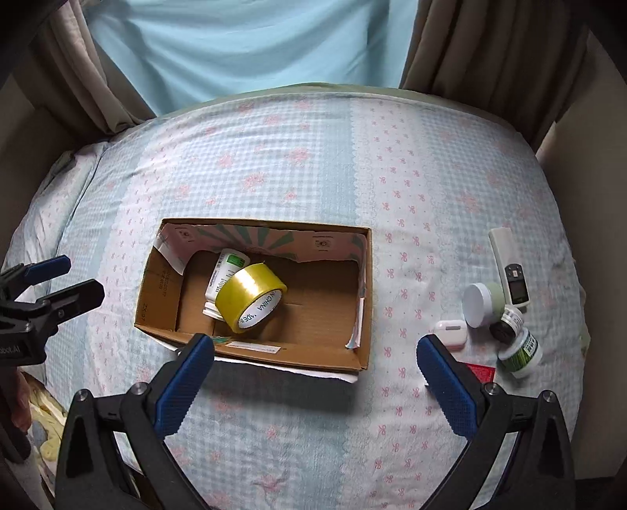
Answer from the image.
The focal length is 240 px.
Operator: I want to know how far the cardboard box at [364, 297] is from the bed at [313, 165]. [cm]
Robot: 30.3 cm
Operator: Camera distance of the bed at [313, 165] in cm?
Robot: 44.9 cm
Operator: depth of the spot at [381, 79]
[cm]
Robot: 68.1 cm
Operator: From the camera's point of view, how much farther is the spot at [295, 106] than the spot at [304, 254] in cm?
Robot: 16.9 cm
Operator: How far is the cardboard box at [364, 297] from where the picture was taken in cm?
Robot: 27.2 cm
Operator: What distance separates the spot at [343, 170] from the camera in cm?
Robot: 44.0 cm
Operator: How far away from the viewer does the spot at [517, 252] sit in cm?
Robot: 33.7 cm
